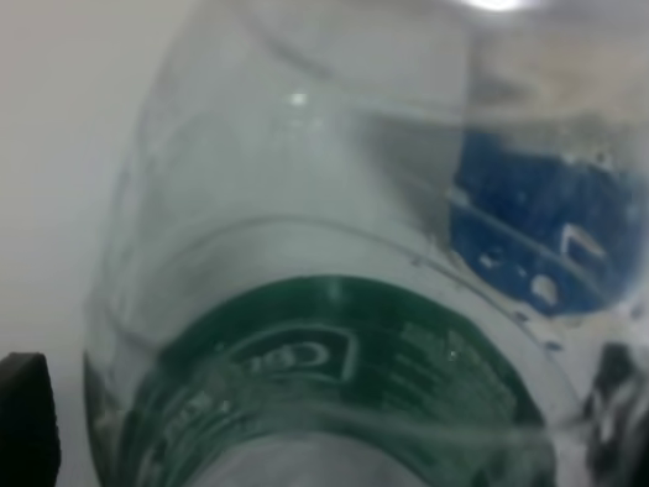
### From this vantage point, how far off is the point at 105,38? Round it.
Approx. 10 inches.

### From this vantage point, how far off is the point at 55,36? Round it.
Approx. 10 inches.

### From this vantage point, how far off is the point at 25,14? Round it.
Approx. 10 inches.

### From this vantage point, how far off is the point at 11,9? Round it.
Approx. 10 inches.

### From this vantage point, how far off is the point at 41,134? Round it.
Approx. 9 inches.

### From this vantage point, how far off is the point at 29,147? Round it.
Approx. 8 inches.

